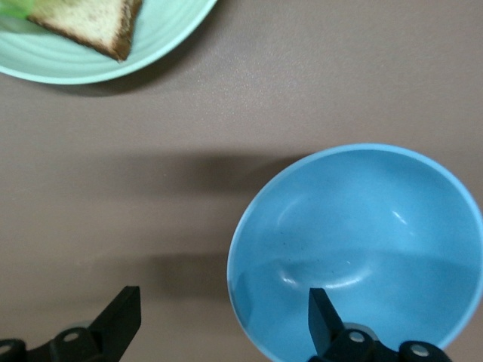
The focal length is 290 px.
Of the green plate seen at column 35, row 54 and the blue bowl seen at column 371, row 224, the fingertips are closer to the blue bowl.
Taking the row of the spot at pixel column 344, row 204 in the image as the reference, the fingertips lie below it.
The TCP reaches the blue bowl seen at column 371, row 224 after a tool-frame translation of 9.2 cm right, 3.5 cm up and 2.5 cm forward.
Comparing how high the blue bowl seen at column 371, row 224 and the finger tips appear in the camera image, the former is higher.
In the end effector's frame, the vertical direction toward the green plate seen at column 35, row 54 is up.
